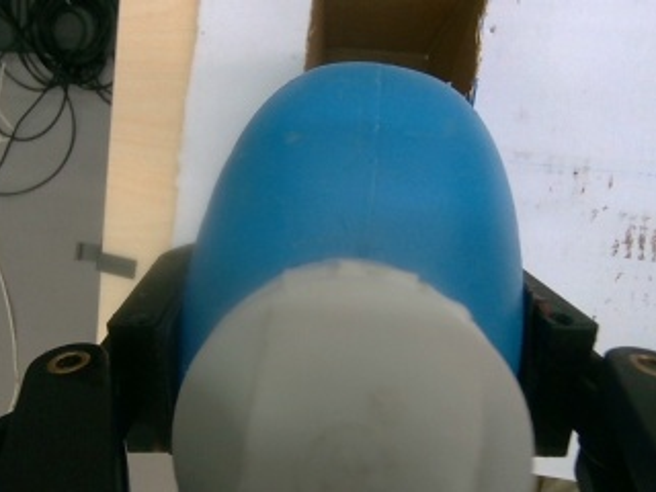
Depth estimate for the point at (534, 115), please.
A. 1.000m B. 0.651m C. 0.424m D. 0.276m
C. 0.424m
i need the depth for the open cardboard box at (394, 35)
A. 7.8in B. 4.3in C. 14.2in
C. 14.2in
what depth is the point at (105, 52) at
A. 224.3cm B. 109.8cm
B. 109.8cm
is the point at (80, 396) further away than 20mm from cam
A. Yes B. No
A. Yes
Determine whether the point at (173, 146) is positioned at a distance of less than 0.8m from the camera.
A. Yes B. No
A. Yes
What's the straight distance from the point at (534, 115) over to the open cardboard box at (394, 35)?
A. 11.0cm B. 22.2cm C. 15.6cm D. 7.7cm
C. 15.6cm
